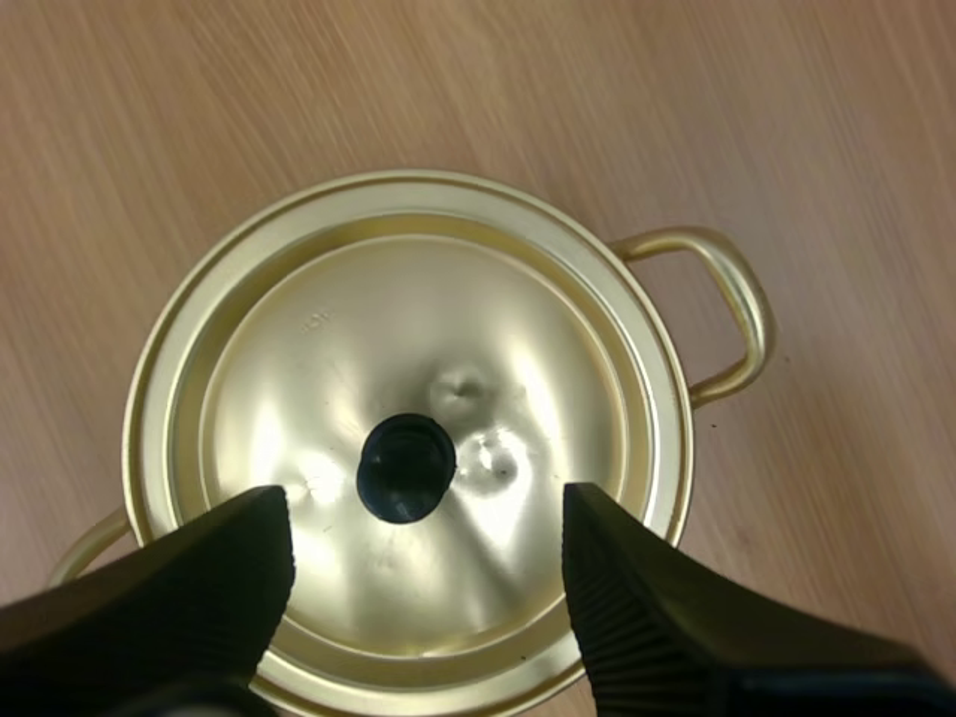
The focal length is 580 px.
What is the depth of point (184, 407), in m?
0.172
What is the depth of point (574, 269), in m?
0.177
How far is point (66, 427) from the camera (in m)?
0.235
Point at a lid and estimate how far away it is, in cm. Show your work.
Location: (429, 321)
Edge pixels: (126, 443), (689, 443)
Size in the image = 689 - 126 = 563 px
True size ~ 16.9 cm
Depth = focal length * true size / size in the image = 580 * 16.9 / 563 = 17.4 cm
